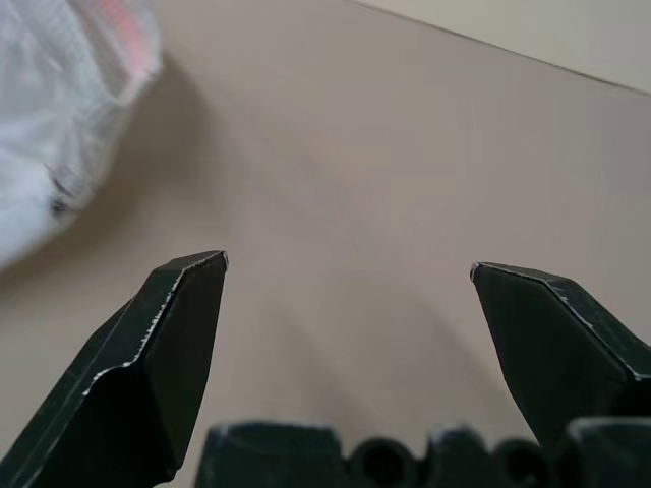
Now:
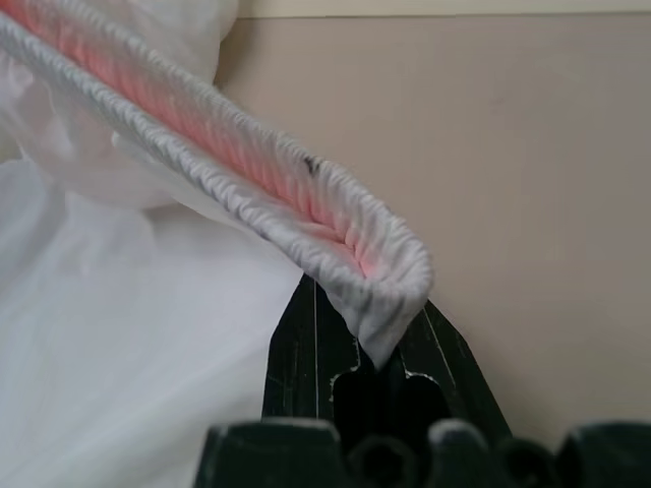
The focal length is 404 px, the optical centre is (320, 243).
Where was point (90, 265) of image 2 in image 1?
out of view
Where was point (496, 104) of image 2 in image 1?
[316, 61]
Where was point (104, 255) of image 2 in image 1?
out of view
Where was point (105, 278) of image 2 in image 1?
out of view
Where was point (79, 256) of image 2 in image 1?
out of view
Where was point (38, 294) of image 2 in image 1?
out of view
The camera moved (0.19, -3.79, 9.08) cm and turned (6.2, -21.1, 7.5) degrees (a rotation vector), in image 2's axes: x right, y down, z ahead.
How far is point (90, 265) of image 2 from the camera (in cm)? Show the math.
Same point in image 1: out of view, so can't triangulate
Depth by eye ≈ 20.0 cm
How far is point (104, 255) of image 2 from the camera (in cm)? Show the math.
Same point in image 1: out of view, so can't triangulate
Depth by eye ≈ 20.0 cm
